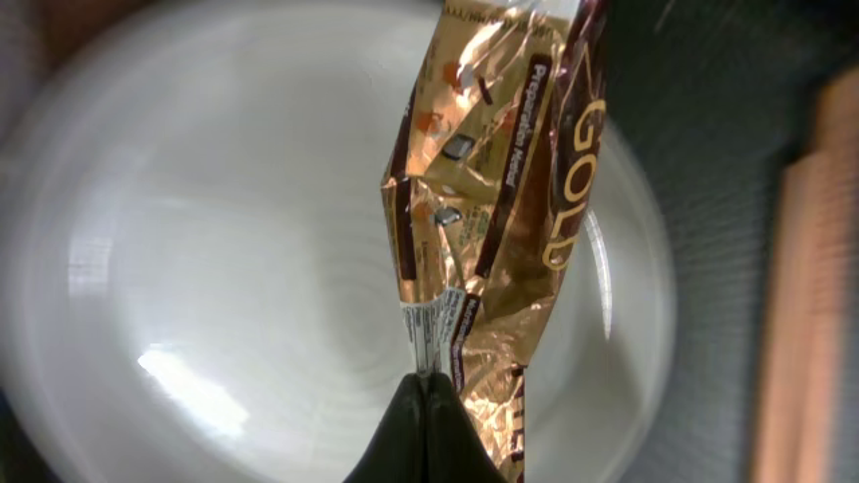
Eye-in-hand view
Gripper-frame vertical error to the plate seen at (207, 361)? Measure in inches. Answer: down by 1.1 in
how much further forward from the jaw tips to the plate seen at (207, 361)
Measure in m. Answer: about 0.041 m
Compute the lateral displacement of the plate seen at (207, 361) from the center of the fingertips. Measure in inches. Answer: left by 2.9 in
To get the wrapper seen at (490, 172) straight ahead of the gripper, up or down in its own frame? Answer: up
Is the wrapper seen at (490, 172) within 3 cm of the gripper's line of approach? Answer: nope
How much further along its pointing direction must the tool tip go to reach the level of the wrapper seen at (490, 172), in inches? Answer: about 0.9 in
